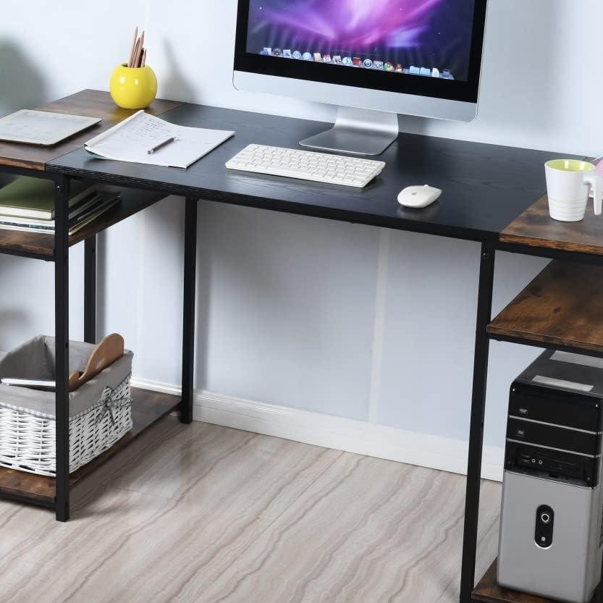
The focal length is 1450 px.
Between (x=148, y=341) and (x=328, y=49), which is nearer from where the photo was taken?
(x=328, y=49)

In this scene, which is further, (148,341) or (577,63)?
(148,341)

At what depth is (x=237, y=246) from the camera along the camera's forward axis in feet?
10.9

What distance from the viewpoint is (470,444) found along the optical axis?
8.51 ft

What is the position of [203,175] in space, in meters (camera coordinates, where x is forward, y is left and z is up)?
(2.71, 0.18, 0.24)

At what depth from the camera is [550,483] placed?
2585 mm

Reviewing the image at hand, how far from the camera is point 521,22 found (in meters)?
2.95

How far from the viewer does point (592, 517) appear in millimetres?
2584

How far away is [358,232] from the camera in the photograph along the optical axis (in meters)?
3.21

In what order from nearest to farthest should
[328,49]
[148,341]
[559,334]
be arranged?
[559,334] → [328,49] → [148,341]

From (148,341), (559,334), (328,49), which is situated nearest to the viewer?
(559,334)

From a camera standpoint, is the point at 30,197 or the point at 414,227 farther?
the point at 30,197

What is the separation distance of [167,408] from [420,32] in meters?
1.11

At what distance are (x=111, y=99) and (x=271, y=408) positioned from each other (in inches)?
31.6

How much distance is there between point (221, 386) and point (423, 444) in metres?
0.51

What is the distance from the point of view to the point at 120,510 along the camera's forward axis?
120 inches

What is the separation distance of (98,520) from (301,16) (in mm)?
1115

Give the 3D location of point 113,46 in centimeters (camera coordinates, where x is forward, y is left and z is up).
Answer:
(329, 43, 58)

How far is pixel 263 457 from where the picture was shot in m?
3.31

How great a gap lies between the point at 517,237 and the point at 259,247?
990mm

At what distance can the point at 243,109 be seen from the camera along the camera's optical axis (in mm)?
3228

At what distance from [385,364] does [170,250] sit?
1.88 feet

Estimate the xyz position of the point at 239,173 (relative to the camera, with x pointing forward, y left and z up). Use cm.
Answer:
(273, 12, 24)
